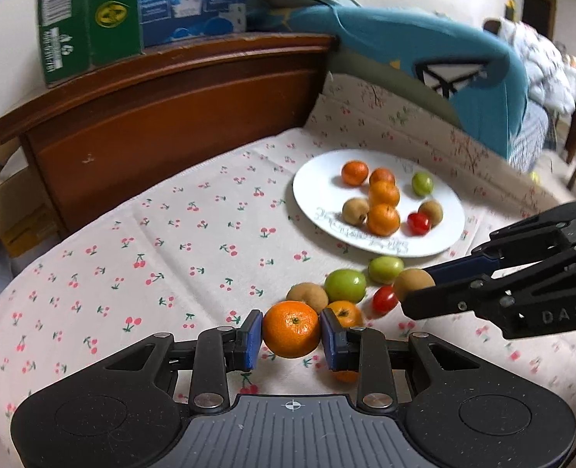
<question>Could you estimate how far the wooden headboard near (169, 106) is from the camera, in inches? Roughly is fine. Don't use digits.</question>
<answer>twelve inches</answer>
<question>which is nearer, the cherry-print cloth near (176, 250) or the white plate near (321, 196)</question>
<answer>the cherry-print cloth</answer>
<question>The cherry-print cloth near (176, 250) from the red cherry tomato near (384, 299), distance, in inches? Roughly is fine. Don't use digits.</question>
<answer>eight inches</answer>
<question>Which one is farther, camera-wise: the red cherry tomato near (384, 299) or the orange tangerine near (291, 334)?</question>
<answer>the red cherry tomato</answer>
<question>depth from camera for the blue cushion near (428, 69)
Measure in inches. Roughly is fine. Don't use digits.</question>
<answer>twelve inches</answer>
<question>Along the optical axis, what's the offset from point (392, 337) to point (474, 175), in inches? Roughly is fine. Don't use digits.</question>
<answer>five inches</answer>
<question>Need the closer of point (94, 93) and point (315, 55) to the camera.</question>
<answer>point (94, 93)</answer>
